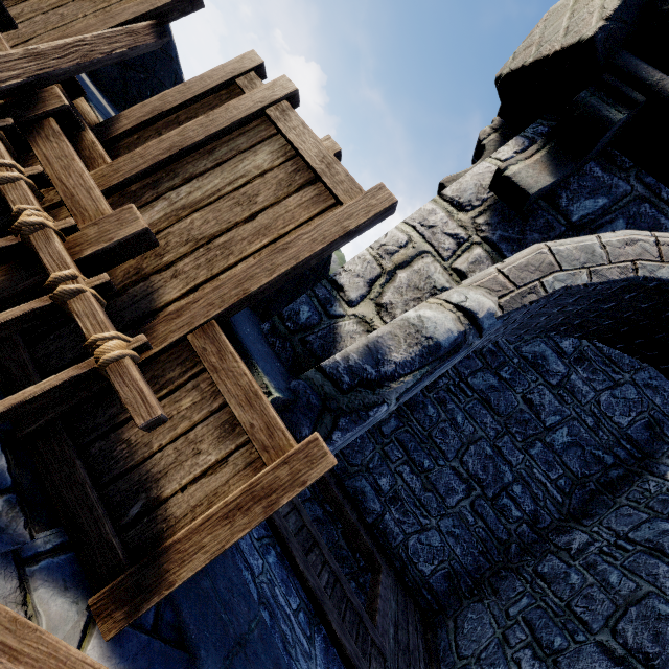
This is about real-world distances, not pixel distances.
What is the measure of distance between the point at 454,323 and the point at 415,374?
0.39 meters

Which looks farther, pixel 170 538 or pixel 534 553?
pixel 534 553

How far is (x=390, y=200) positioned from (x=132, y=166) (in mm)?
1504

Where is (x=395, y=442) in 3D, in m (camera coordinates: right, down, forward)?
(1.09, 1.93, 5.96)

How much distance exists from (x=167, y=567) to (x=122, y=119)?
2.67 metres

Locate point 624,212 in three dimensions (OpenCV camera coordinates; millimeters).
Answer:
(1997, -838, 2303)

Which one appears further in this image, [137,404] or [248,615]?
[248,615]

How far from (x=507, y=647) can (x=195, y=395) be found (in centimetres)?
482

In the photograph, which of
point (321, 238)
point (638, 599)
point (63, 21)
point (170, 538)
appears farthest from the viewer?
point (638, 599)

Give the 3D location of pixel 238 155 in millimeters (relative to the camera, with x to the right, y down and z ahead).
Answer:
(-583, -1093, 2039)

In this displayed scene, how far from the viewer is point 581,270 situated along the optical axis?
200 centimetres

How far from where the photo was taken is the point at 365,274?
2531mm

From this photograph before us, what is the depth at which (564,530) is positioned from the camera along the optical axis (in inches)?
198

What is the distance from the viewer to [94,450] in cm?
156

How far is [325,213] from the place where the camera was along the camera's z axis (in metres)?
1.93

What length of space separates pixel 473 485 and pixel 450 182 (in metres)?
4.81

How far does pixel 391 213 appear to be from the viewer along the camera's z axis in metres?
1.98

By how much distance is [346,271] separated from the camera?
2.60 metres

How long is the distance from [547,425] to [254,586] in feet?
17.1

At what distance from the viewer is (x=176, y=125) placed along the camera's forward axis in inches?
91.2

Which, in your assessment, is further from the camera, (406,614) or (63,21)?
(406,614)

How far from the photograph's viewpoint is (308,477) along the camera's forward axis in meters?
1.48

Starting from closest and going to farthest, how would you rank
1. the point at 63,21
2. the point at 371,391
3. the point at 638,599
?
the point at 371,391
the point at 63,21
the point at 638,599
